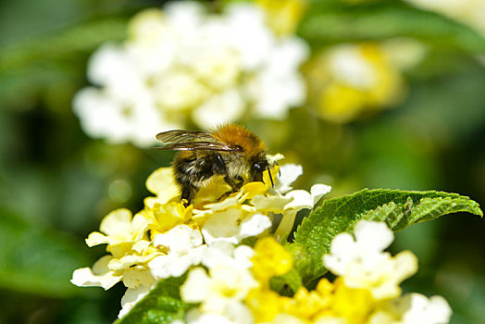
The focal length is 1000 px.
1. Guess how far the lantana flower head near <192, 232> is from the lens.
11.5 cm
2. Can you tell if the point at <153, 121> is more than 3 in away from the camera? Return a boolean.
true
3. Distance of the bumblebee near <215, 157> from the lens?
12.8 cm
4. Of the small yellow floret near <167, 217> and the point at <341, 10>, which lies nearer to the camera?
the small yellow floret near <167, 217>
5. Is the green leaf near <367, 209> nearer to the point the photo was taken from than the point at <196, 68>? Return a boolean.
true
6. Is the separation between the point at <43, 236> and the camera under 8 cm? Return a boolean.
false
